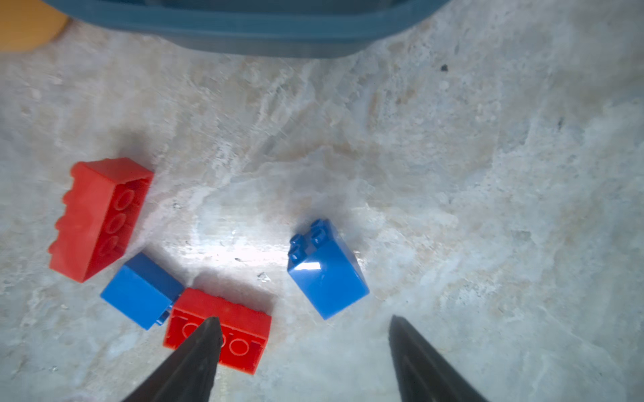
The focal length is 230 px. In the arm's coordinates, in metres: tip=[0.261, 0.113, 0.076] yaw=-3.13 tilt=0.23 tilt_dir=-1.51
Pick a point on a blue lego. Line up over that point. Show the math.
Blue lego: pixel (325, 271)
Going straight down, the gripper lands at: (304, 280)
Offset right in the picture ≈ 0.012 m
Offset up in the picture ≈ 0.005 m
Picture right, in the arm's axes = (cos(yaw), sin(yaw)) = (cos(-3.13), sin(-3.13)) = (-1.000, -0.012)
Picture up, in the arm's axes = (-sin(yaw), cos(yaw)) = (0.012, -1.000)
Move = offset right * picture right + offset up * picture up = 0.012 * (-1.000, -0.012) + 0.005 * (0.012, -1.000) = (-0.012, -0.005) m
Target = tip + move = (0.261, 0.113) + (-0.012, -0.005) = (0.249, 0.108) m
Length of the move = sqrt((-0.012)^2 + (-0.005)^2) = 0.013 m
Lined up before the move (within 0.02 m)? 0.013 < 0.02, so yes
